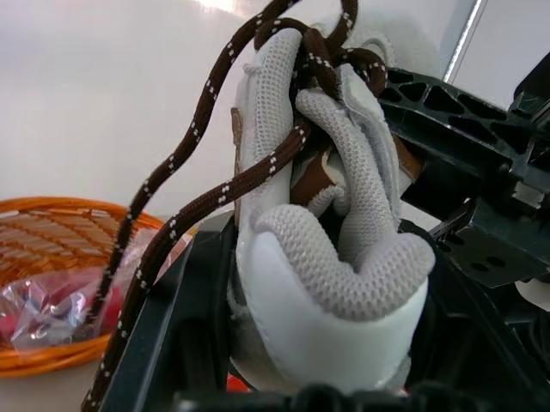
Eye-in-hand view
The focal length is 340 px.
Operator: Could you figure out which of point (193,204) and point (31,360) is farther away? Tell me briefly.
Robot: Point (31,360) is deeper.
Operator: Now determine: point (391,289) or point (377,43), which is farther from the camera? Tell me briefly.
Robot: Point (377,43), it's more distant.
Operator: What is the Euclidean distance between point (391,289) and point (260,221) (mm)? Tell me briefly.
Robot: ~25 millimeters
